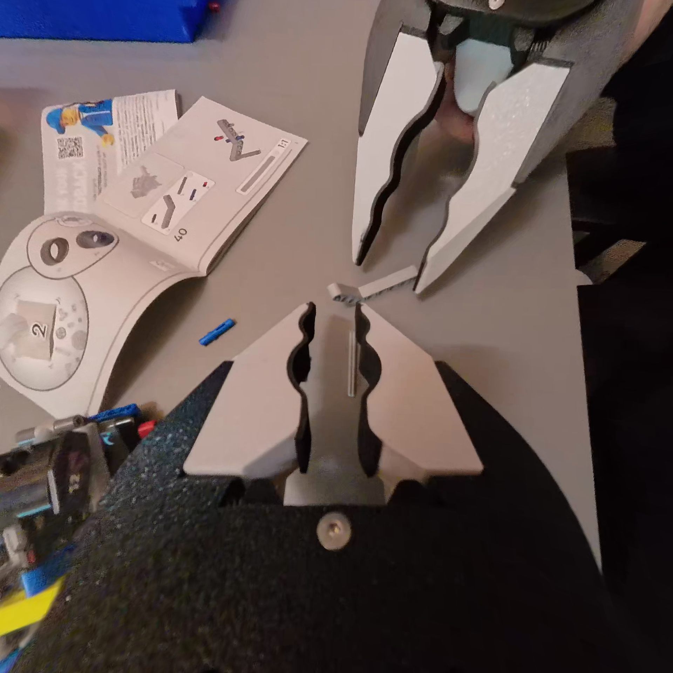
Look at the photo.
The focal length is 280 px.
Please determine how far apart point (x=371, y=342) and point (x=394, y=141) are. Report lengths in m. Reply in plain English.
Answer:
Around 0.104 m.
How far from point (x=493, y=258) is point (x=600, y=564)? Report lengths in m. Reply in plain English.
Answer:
Looks like 0.175 m.
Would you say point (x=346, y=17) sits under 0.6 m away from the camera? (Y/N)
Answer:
Y
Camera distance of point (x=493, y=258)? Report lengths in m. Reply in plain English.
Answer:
About 0.190 m from the camera.
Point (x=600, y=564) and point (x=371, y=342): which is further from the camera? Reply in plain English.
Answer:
Point (x=600, y=564) sits farther back.
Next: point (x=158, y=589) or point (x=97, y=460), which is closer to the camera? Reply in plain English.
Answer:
That's point (x=158, y=589).
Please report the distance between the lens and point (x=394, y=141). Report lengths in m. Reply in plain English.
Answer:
Somewhere near 0.138 m.
